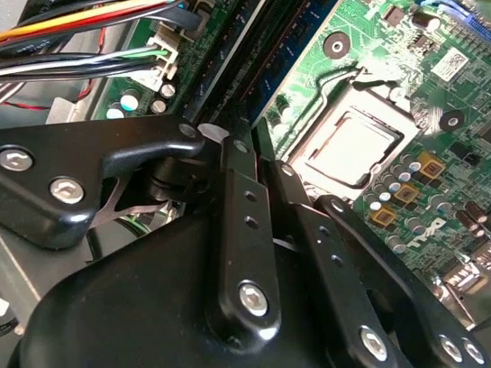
width check, the processor socket vs 0.081 meters: is it wider
Answer:
no
the depth at the processor socket? Round it.
Answer:
The z-distance from the camera to the processor socket is 0.18 meters.
What distance is the motherboard @ (x=366, y=55) from the camera at? Round it.
Answer:
Looking through the camera, the motherboard @ (x=366, y=55) is about 0.16 meters away.
